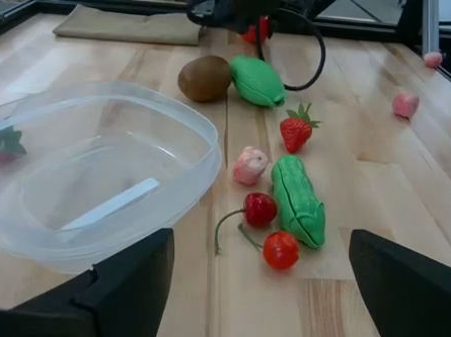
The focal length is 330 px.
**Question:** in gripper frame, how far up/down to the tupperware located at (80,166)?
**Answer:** Shift 1.0 inches down.

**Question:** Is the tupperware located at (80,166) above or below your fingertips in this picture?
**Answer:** In the picture, the tupperware located at (80,166) is above the fingertips.

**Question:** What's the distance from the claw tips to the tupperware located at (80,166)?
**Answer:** It's 8.7 inches.

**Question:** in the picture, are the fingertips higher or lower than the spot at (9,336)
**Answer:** In the picture, the fingertips appear higher than the spot at (9,336).

